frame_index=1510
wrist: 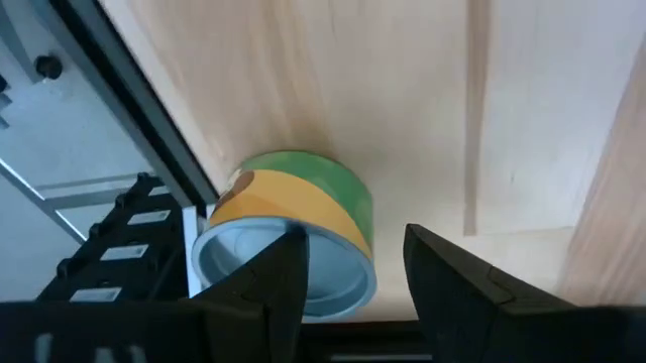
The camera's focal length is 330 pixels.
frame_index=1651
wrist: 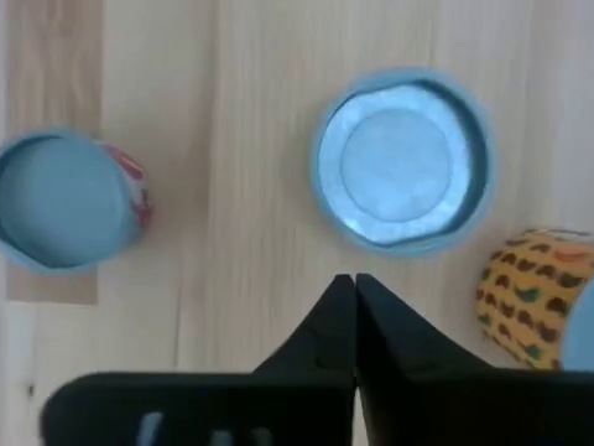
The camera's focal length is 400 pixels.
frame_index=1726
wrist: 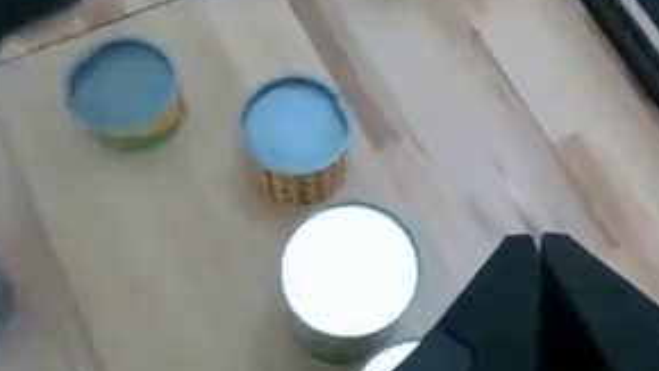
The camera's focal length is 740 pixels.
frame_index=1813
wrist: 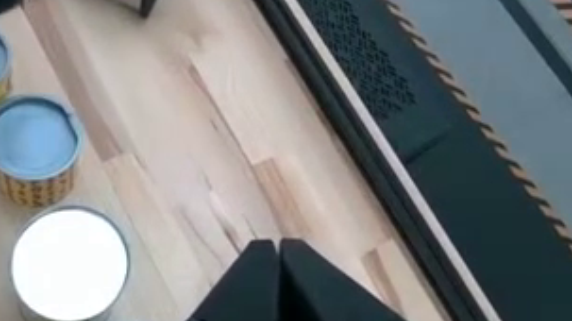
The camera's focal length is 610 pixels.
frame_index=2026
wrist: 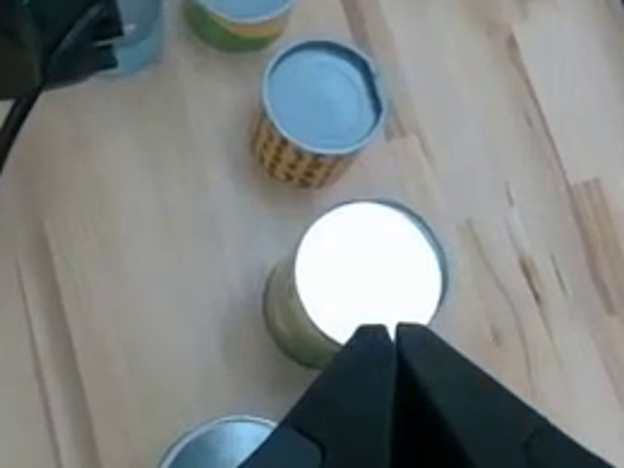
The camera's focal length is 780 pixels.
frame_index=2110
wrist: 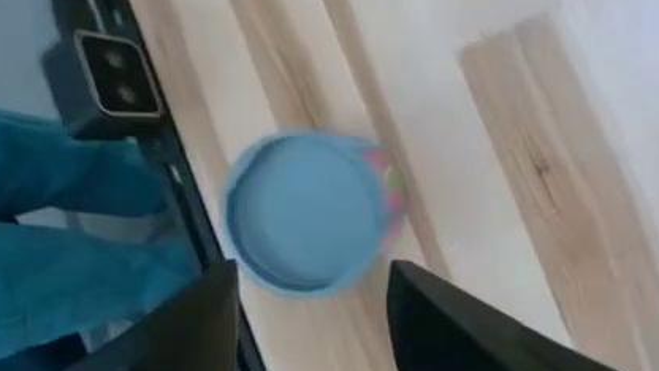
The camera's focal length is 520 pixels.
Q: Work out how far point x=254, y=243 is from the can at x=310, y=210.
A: Around 27 millimetres, point to point.
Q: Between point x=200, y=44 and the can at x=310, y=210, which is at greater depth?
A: Point x=200, y=44 is the farther one.
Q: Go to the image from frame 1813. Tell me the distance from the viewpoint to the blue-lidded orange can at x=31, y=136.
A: I'd say 401 millimetres.
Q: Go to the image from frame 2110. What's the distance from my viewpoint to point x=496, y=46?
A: About 225 millimetres.
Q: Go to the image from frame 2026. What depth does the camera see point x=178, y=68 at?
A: Roughly 443 millimetres from the viewpoint.
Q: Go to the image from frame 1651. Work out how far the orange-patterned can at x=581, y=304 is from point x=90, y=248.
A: About 191 millimetres apart.
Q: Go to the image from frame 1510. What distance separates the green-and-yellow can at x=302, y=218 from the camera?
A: Around 91 millimetres.
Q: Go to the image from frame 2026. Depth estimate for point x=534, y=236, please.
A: It's roughly 507 millimetres from the lens.
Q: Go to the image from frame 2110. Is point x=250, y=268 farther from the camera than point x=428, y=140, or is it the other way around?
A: Looks like point x=428, y=140.
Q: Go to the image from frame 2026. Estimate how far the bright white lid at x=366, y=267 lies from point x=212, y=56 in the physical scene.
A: I'd say 183 millimetres.
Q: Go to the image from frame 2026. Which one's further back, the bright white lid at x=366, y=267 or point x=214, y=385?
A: That's point x=214, y=385.
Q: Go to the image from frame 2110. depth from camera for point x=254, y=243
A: Point x=254, y=243 sits about 208 millimetres away.
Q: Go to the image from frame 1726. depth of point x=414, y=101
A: Its depth is about 551 millimetres.
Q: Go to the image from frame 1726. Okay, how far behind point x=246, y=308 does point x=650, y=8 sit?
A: Approximately 451 millimetres.
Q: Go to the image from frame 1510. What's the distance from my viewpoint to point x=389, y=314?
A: Close to 185 millimetres.
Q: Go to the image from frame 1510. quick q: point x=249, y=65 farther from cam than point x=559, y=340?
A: Yes.
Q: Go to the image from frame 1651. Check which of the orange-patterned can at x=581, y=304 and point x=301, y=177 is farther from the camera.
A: Point x=301, y=177 is deeper.
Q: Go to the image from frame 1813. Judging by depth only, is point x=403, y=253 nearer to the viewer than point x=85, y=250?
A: No.
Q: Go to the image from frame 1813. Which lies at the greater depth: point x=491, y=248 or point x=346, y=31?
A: Point x=491, y=248 sits farther back.
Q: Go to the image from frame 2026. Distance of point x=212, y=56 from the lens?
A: 449 millimetres.
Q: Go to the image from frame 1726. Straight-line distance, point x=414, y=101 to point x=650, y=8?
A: Roughly 533 millimetres in a straight line.
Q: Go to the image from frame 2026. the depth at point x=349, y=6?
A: Roughly 524 millimetres.
